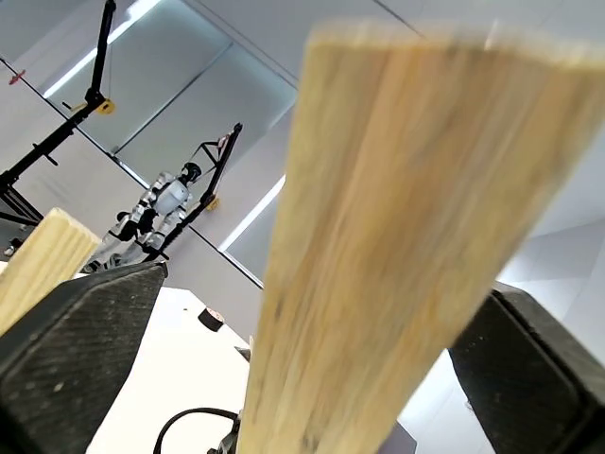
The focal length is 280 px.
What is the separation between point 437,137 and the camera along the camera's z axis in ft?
0.164

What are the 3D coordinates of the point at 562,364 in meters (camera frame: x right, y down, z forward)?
(0.047, 0.021, 0.052)

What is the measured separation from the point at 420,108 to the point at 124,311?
0.080 metres

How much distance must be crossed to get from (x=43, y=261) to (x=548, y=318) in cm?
23.1

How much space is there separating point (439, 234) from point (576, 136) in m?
0.027

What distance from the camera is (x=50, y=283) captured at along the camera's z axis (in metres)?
0.177

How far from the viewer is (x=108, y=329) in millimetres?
67

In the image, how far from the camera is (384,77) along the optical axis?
55mm

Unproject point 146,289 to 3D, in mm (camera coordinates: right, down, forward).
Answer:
(-45, 12, 84)

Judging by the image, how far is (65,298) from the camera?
58 mm

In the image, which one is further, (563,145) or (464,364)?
(464,364)

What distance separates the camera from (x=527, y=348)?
58 mm

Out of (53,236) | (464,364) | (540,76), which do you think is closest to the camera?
(540,76)

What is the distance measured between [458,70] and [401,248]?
1.25 inches

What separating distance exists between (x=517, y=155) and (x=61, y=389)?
0.093 m

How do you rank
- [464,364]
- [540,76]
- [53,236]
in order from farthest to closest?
1. [53,236]
2. [464,364]
3. [540,76]

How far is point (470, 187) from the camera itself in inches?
2.06

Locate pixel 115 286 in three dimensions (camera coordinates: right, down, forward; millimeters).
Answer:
(-45, 9, 69)

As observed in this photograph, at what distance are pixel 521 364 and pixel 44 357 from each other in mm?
91

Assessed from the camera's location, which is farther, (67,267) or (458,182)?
(67,267)

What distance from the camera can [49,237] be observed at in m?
0.169

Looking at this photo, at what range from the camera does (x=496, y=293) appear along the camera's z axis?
0.215ft
